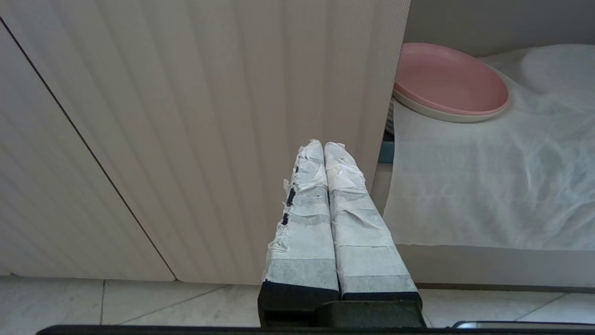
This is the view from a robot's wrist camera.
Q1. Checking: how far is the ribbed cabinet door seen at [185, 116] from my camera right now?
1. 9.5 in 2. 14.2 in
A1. 2

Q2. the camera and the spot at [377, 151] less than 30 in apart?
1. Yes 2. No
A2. 1

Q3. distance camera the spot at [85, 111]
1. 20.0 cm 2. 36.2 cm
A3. 2

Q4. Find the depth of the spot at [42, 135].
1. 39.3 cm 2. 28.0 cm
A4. 1

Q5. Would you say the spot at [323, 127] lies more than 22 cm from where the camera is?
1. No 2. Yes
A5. 2

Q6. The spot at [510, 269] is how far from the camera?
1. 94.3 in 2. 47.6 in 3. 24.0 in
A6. 3

